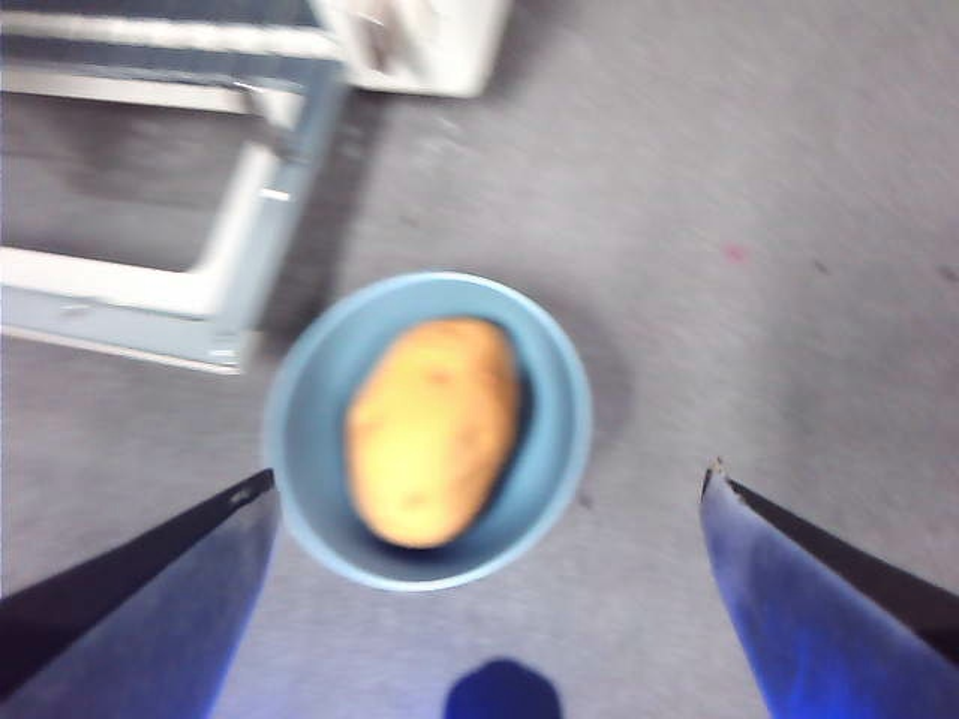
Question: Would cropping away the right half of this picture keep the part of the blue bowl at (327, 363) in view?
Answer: Yes.

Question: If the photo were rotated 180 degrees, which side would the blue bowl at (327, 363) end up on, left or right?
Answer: Right.

